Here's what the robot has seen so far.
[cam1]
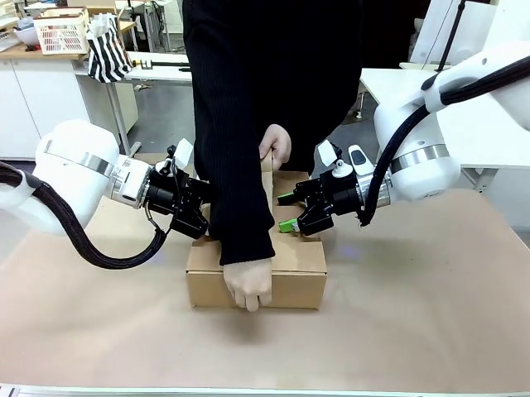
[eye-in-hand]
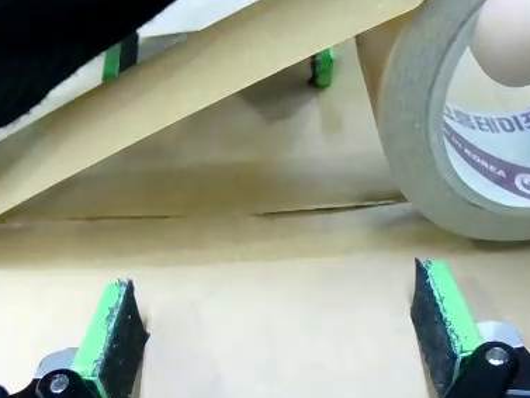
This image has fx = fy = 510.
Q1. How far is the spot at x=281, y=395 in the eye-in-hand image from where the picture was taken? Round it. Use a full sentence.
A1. The range from the camera to the spot at x=281, y=395 in the eye-in-hand image is 13 centimeters.

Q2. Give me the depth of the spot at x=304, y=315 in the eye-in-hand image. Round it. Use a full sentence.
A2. Along the camera's viewing axis, the spot at x=304, y=315 in the eye-in-hand image is 15 centimeters out.

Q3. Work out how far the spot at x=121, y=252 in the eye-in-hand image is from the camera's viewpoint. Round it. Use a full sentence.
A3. The camera sees the spot at x=121, y=252 in the eye-in-hand image at a depth of 17 centimeters.

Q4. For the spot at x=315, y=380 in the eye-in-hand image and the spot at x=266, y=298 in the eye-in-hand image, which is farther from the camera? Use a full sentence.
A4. Of the spot at x=315, y=380 in the eye-in-hand image and the spot at x=266, y=298 in the eye-in-hand image, the one sitting further away is the spot at x=266, y=298 in the eye-in-hand image.

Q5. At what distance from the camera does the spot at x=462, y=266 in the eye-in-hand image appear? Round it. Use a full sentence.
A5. The spot at x=462, y=266 in the eye-in-hand image lies at roughly 15 centimeters from the camera.

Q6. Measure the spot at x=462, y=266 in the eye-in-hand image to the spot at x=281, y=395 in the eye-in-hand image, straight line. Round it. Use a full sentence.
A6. The Euclidean distance from the spot at x=462, y=266 in the eye-in-hand image to the spot at x=281, y=395 in the eye-in-hand image measures 7 centimeters.

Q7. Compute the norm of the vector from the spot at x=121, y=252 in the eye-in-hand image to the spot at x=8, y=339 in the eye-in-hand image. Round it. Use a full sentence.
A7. The Euclidean distance from the spot at x=121, y=252 in the eye-in-hand image to the spot at x=8, y=339 in the eye-in-hand image measures 5 centimeters.

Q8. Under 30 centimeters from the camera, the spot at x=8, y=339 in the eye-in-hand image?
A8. Yes.

